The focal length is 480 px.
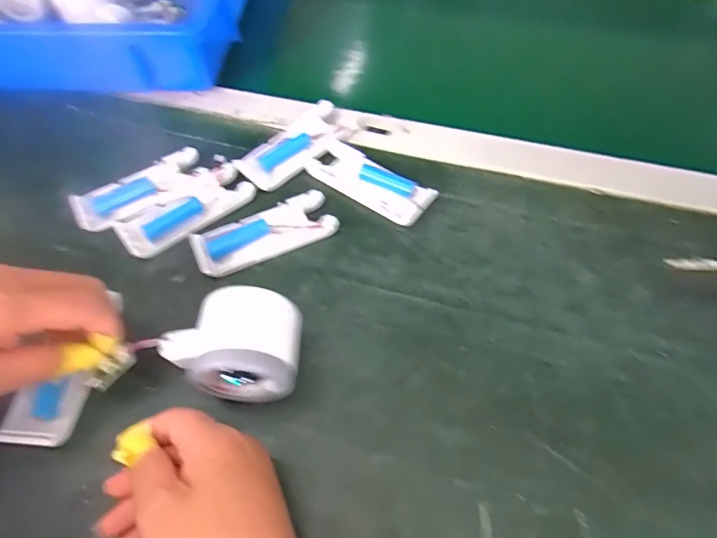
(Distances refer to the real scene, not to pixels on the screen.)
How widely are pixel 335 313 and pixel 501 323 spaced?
0.380 feet

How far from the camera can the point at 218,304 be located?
0.973 feet

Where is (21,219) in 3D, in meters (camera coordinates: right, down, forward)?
(-0.276, -0.040, 0.392)

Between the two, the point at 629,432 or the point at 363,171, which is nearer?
the point at 629,432

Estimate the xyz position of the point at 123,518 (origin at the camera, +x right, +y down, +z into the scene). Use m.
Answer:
(-0.125, 0.133, 0.256)

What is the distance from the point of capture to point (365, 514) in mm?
272

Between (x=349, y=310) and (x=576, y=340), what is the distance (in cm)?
15.6

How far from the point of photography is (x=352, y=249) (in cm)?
37.1

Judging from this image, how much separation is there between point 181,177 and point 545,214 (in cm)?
29.9

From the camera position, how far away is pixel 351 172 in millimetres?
396

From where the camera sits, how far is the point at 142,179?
40.3 cm

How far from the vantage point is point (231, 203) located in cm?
39.0

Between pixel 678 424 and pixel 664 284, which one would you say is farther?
pixel 664 284

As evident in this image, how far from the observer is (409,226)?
375 mm

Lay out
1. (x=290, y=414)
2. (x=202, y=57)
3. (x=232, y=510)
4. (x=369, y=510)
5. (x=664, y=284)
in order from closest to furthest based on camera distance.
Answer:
(x=232, y=510) → (x=369, y=510) → (x=290, y=414) → (x=664, y=284) → (x=202, y=57)

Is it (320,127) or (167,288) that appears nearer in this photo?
(167,288)

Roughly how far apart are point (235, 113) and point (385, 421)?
31.2cm

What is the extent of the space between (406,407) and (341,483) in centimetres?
6.0

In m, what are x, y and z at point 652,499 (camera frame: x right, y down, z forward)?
(0.165, 0.129, 0.269)

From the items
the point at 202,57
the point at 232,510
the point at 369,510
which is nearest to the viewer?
the point at 232,510

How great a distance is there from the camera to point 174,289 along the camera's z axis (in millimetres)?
358

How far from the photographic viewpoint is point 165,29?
1.284 ft

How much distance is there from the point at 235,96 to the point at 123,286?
0.223m
